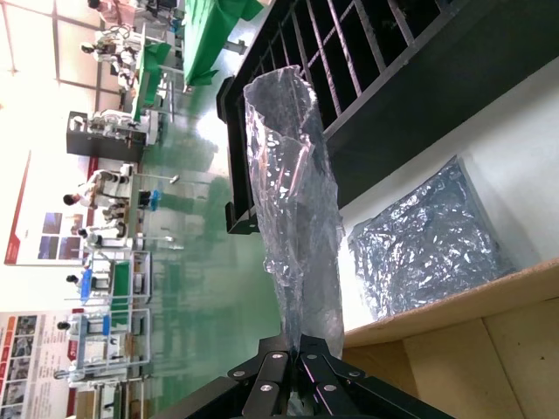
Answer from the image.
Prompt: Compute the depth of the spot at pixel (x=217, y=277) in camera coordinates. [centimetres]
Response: 361.2 cm

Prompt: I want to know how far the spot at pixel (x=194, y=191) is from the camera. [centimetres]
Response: 467.3 cm

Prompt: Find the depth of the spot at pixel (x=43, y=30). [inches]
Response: 244.2 in

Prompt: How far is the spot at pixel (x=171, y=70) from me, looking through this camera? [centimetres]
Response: 536.5 cm

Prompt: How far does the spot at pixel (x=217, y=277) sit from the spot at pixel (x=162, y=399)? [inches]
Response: 110.5 in

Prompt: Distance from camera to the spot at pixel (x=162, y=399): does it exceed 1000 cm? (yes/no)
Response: No

